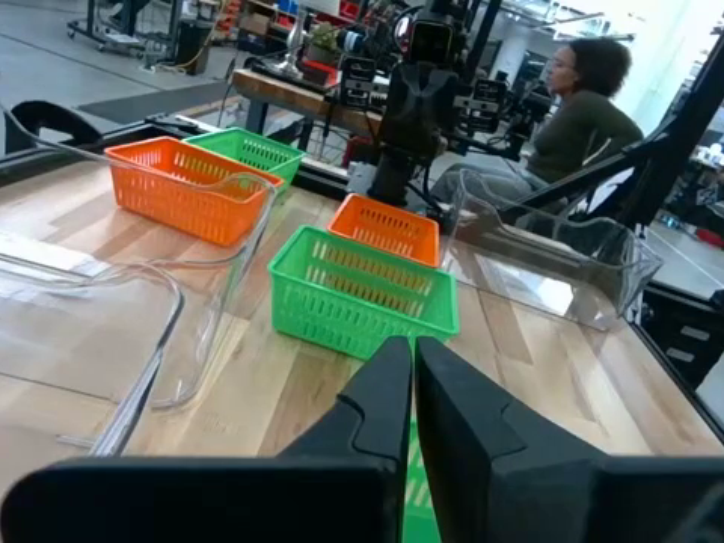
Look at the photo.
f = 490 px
Give the horizontal offset in the image from the fingertips to the green basket seen at 326,296. Give it in mm.
48 millimeters to the left

What forward advance puts the fingertips level with the green basket seen at 326,296 in mm?
254 millimeters

